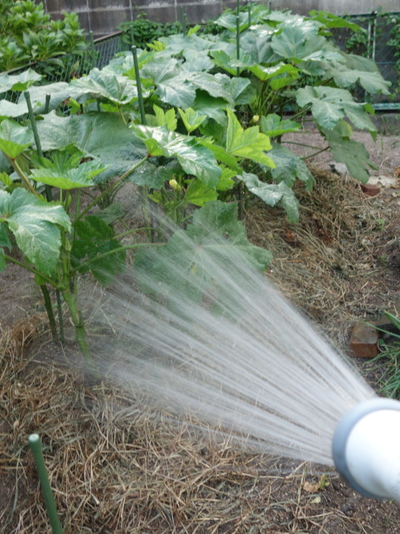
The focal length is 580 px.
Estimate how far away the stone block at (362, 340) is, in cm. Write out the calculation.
Opposite edges: (362, 321), (362, 358)
Physical size ≈ 14.2 cm
Apparent size = 358 − 321 = 37 px
Depth = focal length × physical size / apparent size = 580 × 14.2 / 37 = 222.6 cm
